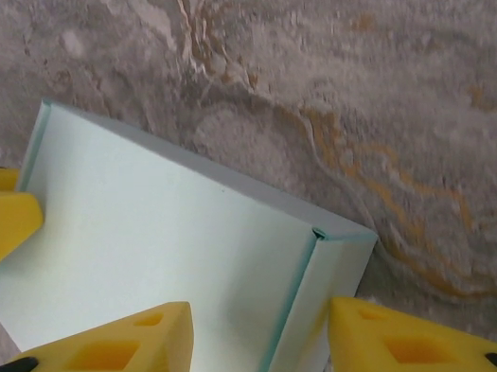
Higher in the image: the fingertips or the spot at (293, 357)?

The fingertips.

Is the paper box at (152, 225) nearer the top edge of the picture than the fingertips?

Yes.

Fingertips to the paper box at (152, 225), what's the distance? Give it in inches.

2.0 in.

